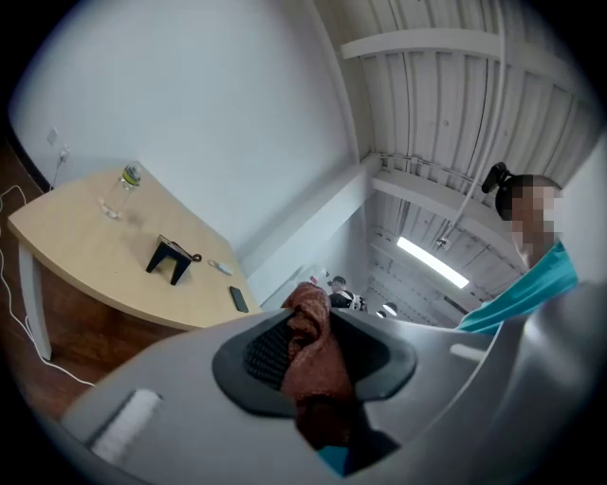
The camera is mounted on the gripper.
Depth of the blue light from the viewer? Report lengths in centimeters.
No blue light in this image.
Give the pixel coordinates of a strip light.
(432, 263)
Need depth of the point at (364, 150) from the camera. Report lengths in centimeters.
160 centimeters.
